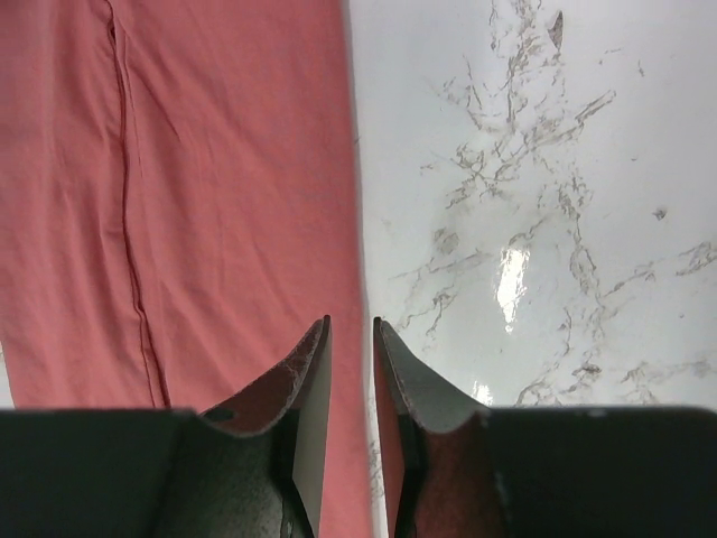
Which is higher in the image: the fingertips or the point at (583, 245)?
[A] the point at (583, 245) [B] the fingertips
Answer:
A
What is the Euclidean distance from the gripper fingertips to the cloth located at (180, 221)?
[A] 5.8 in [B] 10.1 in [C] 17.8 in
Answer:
A
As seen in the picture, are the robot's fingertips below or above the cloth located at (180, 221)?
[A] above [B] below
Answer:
B
